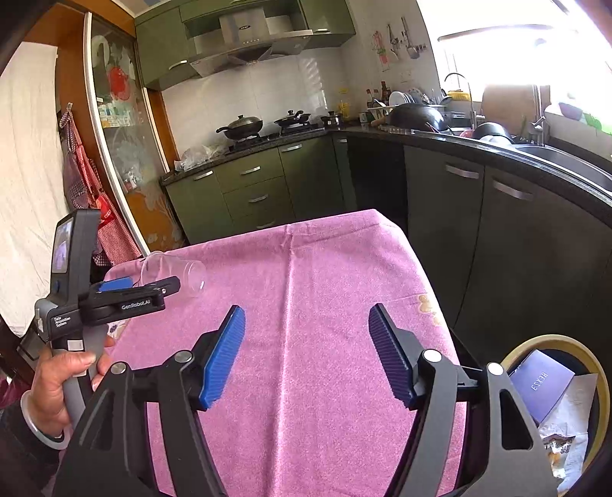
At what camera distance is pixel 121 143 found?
0.959 metres

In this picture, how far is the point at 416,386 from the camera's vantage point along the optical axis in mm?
63

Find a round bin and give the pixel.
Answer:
(551, 340)

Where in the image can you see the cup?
(180, 273)

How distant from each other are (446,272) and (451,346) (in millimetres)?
714

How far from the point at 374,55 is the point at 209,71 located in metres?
1.348

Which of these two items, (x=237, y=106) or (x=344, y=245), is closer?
(x=344, y=245)

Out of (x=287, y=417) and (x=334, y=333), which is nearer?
(x=287, y=417)

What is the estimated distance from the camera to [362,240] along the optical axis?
324 millimetres

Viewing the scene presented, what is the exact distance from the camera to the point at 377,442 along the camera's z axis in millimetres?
119

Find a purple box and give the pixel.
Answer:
(539, 382)

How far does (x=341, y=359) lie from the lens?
19.1 centimetres

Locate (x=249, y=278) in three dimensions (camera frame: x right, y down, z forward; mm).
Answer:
(-74, 37, 323)

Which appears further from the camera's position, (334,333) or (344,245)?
(344,245)

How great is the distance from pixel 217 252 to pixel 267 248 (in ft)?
0.300

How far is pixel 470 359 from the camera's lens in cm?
63.6

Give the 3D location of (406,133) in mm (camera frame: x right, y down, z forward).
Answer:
(391, -447, 743)

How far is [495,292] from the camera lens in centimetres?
50.6

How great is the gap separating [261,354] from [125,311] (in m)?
0.136

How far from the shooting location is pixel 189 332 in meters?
0.254
